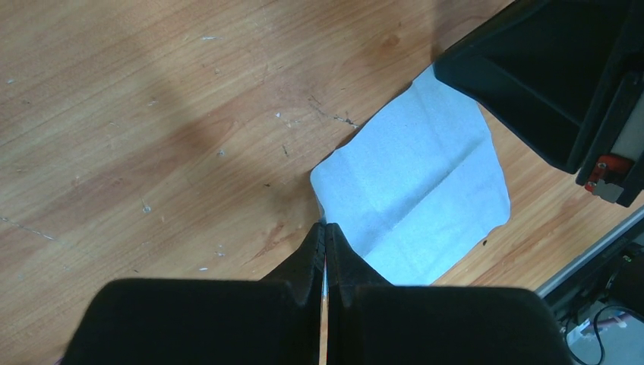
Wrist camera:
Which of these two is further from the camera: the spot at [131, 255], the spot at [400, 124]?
The spot at [400, 124].

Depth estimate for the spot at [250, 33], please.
About 12.9 cm.

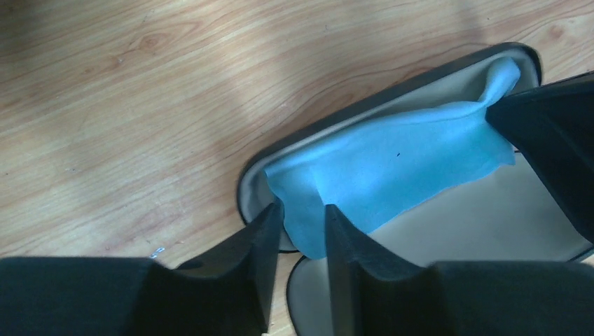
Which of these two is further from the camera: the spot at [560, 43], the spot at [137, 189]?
The spot at [560, 43].

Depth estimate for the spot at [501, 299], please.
About 3.1 cm.

